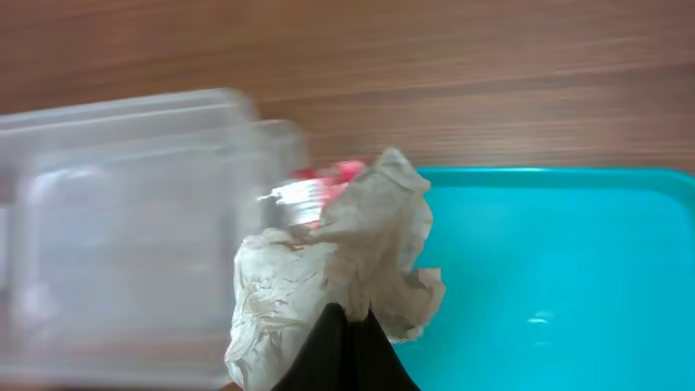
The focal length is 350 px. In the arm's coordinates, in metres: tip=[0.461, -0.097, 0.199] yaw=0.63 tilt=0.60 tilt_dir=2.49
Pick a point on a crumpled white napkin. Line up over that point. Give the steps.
Crumpled white napkin: pixel (338, 261)
Spot straight below the gripper: (393, 264)
Gap right in the image ≈ -0.007 m
Gap up in the image ≈ 0.015 m
Image right, in the arm's axes = (cos(yaw), sin(yaw)) = (cos(0.63), sin(0.63)) = (0.808, 0.589)
Image up, in the arm's axes = (-sin(yaw), cos(yaw)) = (-0.589, 0.808)
Move = gap right * image right + gap up * image up = -0.007 * (0.808, 0.589) + 0.015 * (-0.589, 0.808) = (-0.014, 0.008) m
Goal = tip + move = (0.461, -0.097) + (-0.014, 0.008) = (0.447, -0.089) m
Length of the move = sqrt((-0.014)^2 + 0.008^2) = 0.016 m
Lined up already (within 0.02 m)? 0.016 < 0.02, so yes
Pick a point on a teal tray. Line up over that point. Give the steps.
Teal tray: pixel (565, 270)
Spot straight below the gripper: (393, 264)
Gap right in the image ≈ 0.129 m
Gap up in the image ≈ -0.003 m
Image right, in the arm's axes = (cos(yaw), sin(yaw)) = (cos(0.63), sin(0.63)) = (0.808, 0.589)
Image up, in the arm's axes = (-sin(yaw), cos(yaw)) = (-0.589, 0.808)
Move = gap right * image right + gap up * image up = 0.129 * (0.808, 0.589) + (-0.003) * (-0.589, 0.808) = (0.106, 0.074) m
Goal = tip + move = (0.461, -0.097) + (0.106, 0.074) = (0.567, -0.023) m
Length of the move = sqrt(0.106^2 + 0.074^2) = 0.129 m
Lined up already (within 0.02 m)? 0.129 >= 0.02, so no
